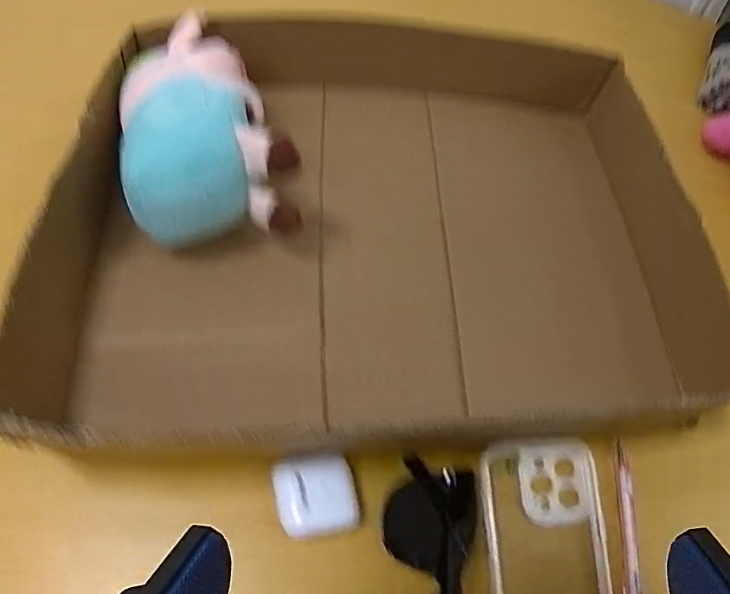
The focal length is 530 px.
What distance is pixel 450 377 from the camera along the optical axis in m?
0.307

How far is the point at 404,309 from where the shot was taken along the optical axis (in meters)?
0.328

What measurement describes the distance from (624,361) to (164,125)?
1.081ft

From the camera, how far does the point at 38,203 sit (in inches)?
14.28

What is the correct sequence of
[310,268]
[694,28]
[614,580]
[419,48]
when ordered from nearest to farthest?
[614,580] < [310,268] < [419,48] < [694,28]

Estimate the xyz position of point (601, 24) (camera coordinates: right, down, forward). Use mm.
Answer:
(319, -408, 648)

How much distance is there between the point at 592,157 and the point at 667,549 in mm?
344

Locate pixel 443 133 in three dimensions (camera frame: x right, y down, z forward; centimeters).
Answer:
(6.1, -13.7, 42.7)

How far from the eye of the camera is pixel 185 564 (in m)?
0.089

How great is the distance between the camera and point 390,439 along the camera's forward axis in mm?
249

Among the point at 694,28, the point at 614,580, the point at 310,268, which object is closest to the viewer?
the point at 614,580

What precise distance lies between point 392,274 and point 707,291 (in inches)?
8.34

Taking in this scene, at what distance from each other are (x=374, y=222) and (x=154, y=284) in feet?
0.496

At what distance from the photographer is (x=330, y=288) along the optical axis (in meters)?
0.328

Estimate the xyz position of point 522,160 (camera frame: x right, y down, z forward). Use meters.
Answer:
(0.129, -0.118, 0.428)

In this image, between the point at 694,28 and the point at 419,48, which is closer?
the point at 419,48

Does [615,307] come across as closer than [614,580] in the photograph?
No

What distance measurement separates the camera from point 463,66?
1.459ft

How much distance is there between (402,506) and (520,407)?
9.5 centimetres

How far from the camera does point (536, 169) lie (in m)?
0.424

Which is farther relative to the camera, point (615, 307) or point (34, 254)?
point (615, 307)

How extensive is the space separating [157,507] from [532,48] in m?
0.452

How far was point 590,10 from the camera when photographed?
673mm
